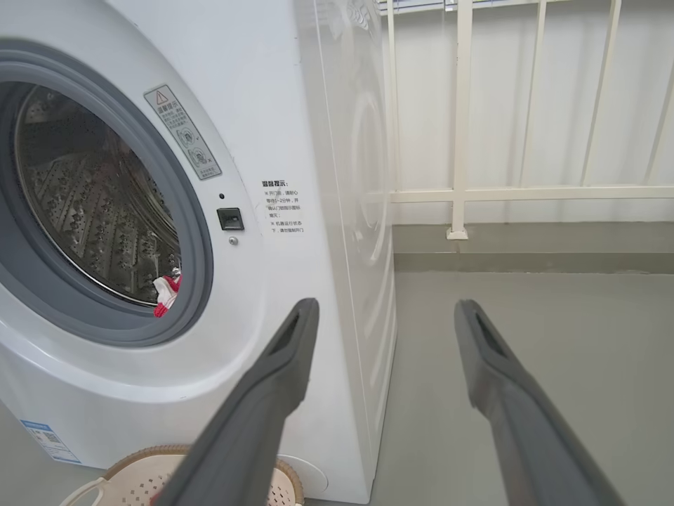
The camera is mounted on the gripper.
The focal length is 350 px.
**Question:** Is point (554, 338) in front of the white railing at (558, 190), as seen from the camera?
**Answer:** Yes.

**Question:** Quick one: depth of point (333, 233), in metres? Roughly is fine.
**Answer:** I'd say 0.31 metres.

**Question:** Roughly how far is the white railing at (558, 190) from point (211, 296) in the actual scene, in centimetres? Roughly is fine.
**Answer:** About 101 centimetres apart.

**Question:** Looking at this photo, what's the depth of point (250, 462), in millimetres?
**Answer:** Close to 62 millimetres.

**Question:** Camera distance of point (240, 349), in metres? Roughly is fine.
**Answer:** Somewhere near 0.41 metres.

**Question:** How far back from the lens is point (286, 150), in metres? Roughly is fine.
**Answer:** Estimated at 0.27 metres.

